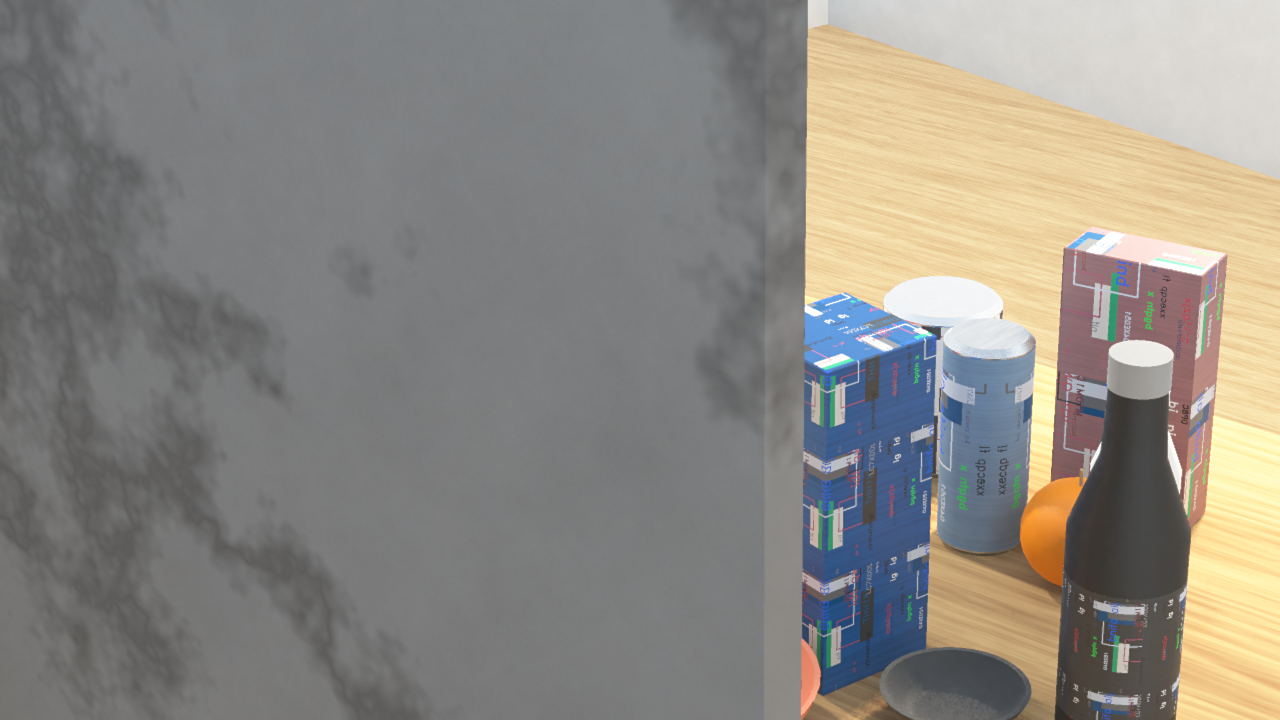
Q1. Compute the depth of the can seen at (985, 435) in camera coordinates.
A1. 142 centimetres

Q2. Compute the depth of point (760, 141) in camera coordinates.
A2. 71 centimetres

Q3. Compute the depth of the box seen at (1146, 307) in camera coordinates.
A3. 143 centimetres

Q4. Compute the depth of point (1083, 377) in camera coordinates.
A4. 147 centimetres

